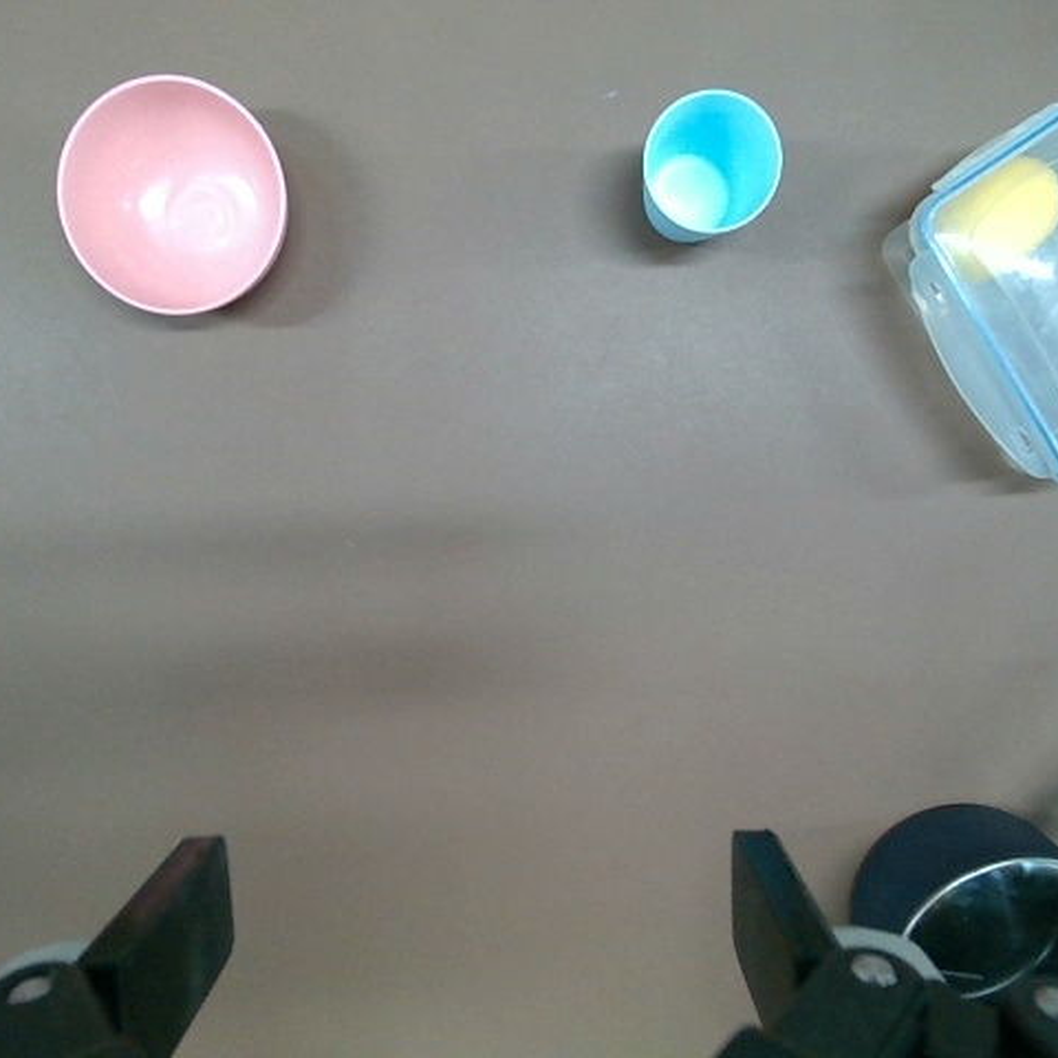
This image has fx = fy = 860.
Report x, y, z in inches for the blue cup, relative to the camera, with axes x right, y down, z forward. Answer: 4.2, -9.3, 20.2
